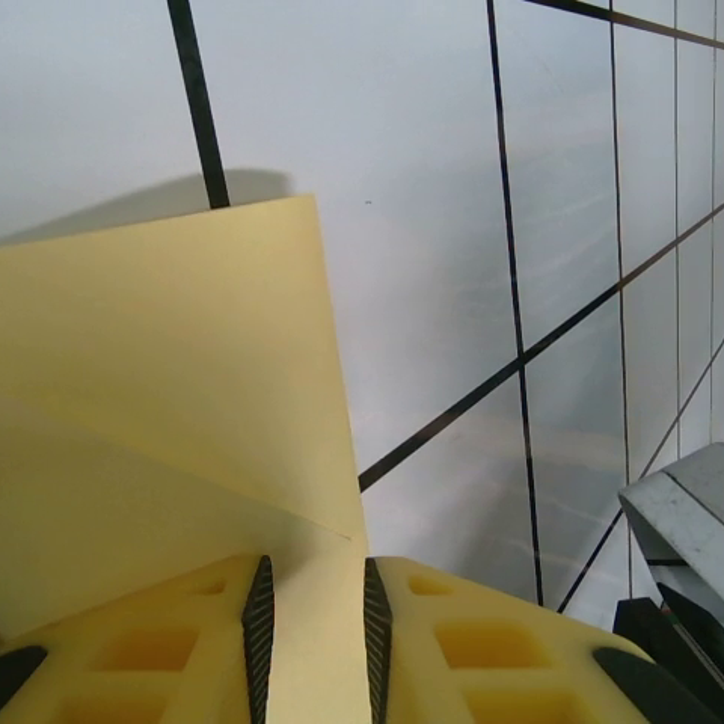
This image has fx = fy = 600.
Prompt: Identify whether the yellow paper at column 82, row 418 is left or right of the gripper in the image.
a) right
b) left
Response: b) left

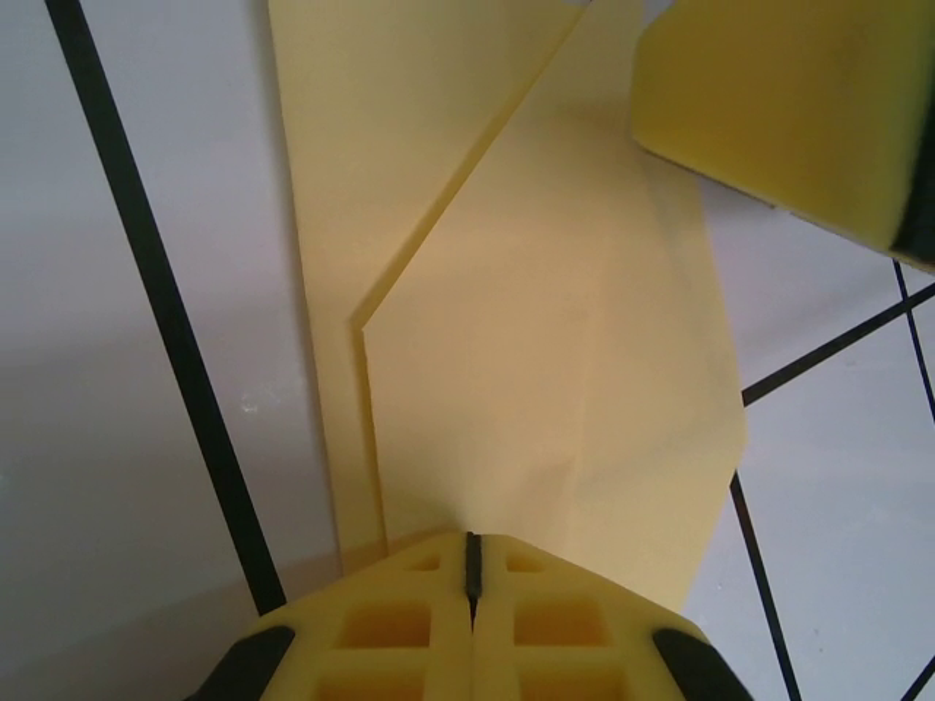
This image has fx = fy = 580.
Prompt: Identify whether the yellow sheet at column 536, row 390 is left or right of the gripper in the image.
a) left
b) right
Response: b) right

